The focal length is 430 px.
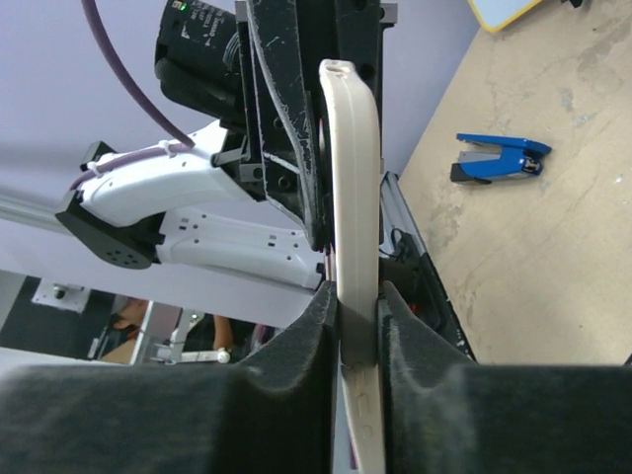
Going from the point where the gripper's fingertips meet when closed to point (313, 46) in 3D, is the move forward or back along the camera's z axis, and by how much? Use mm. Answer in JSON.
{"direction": "forward", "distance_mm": 55}

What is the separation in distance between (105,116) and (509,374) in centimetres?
81.5

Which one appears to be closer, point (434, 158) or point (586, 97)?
point (586, 97)

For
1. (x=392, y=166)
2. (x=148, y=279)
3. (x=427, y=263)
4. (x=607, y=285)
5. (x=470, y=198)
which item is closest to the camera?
(x=607, y=285)

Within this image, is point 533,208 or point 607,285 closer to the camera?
point 607,285

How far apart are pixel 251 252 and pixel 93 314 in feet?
3.018

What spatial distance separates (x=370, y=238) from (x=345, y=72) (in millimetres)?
44

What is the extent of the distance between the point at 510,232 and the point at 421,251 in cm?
18.5

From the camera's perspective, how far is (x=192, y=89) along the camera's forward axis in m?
0.292

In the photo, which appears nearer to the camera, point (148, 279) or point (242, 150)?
point (242, 150)

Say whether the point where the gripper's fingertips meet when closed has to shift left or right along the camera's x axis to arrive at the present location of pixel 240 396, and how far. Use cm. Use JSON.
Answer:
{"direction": "left", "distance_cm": 2.3}

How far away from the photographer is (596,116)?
367 millimetres

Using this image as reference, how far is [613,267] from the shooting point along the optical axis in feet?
1.021

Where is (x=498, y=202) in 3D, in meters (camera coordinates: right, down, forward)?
(0.210, -0.039, 0.475)

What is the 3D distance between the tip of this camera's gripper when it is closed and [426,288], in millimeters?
431

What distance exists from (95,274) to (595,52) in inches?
42.57

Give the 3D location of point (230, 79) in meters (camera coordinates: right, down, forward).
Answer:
(-0.053, -0.100, 0.281)

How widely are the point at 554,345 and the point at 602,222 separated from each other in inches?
4.39

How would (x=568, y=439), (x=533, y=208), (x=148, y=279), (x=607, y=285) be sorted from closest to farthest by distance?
(x=568, y=439), (x=607, y=285), (x=533, y=208), (x=148, y=279)

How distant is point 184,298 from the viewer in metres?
1.092

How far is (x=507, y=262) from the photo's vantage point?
0.433m

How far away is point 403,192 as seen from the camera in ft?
2.428

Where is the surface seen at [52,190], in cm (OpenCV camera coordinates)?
(-46.5, -8.3, 81.5)

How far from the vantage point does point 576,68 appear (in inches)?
16.09

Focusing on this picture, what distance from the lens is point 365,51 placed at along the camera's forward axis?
19.5 cm

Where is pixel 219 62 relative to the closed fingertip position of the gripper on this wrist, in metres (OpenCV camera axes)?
(-0.074, -0.126, 0.126)

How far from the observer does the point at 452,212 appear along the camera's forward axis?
56.7 centimetres
